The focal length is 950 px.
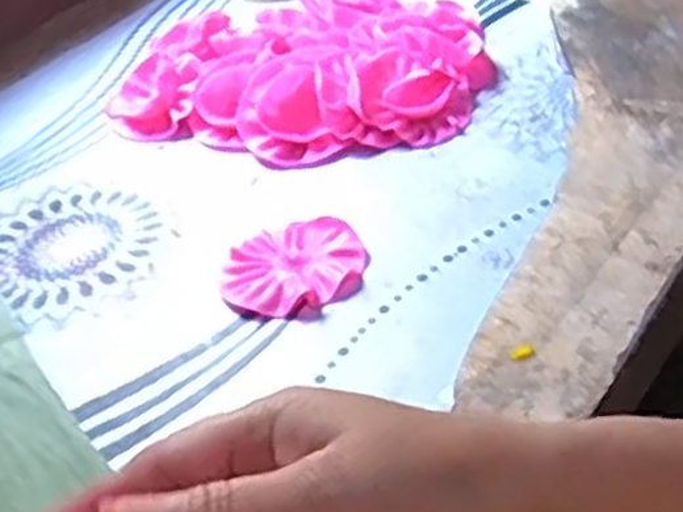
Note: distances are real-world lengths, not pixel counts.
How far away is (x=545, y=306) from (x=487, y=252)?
5.2 centimetres

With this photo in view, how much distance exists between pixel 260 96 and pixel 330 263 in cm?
15.2

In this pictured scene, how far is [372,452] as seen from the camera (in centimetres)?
25.8

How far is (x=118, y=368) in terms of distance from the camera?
1.591ft

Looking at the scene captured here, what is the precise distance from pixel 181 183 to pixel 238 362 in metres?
0.154

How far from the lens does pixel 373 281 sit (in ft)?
1.623

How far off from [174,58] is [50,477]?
1.026 ft

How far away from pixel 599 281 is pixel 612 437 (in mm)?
191

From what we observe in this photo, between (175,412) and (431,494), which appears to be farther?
(175,412)

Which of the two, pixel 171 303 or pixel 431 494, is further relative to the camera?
pixel 171 303

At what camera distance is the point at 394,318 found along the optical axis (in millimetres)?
474

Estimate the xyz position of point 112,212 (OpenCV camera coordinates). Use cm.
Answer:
(-12.4, -2.4, 58.6)

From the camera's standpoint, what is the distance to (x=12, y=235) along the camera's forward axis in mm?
585

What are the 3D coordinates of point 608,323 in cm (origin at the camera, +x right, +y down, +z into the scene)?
(12.6, 3.2, 43.3)

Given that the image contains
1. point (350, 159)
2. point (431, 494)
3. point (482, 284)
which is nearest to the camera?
point (431, 494)

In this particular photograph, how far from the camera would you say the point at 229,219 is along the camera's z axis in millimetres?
553

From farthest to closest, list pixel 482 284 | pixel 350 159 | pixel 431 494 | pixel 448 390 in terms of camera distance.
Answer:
pixel 350 159 → pixel 482 284 → pixel 448 390 → pixel 431 494

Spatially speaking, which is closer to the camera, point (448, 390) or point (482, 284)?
point (448, 390)

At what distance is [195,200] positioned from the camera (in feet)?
1.891

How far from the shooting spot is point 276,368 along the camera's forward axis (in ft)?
1.530

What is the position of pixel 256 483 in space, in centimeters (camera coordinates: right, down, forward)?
(-2.1, 6.0, 25.5)

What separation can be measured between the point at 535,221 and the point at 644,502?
24.8 cm

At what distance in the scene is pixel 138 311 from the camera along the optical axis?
512 millimetres
